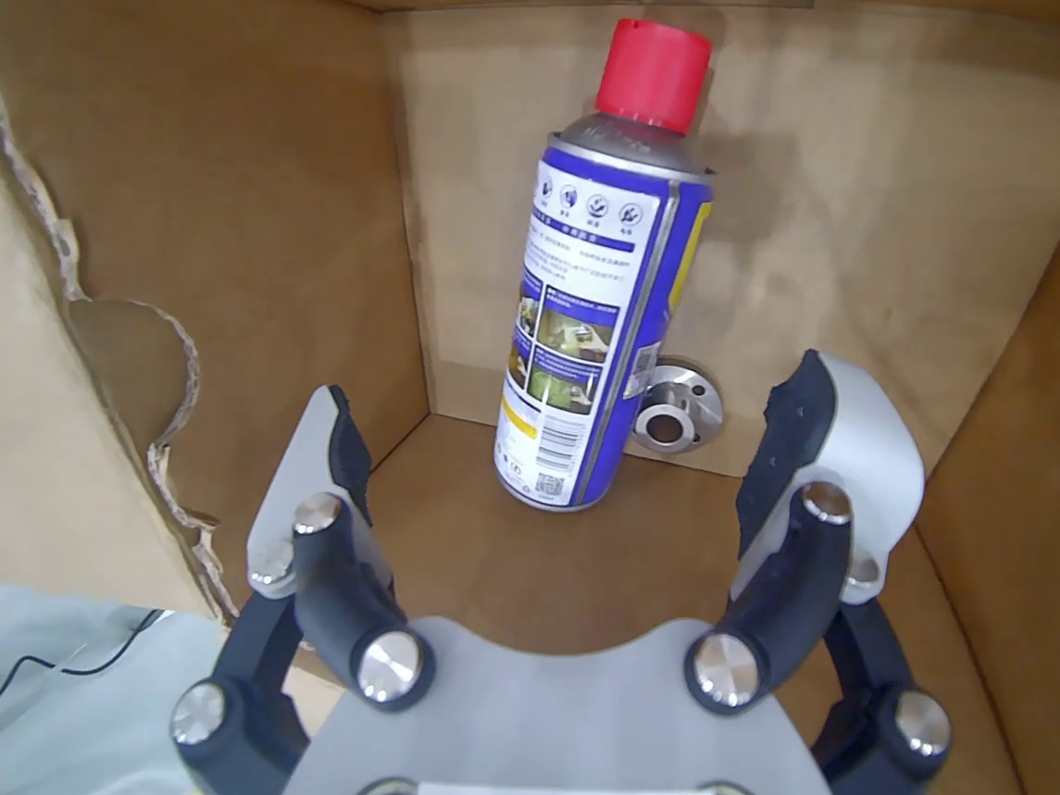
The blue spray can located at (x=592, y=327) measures 6.0 centimeters across.
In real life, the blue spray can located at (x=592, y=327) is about 19.4 centimeters long.
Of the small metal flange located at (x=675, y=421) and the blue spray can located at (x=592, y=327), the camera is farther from the small metal flange.
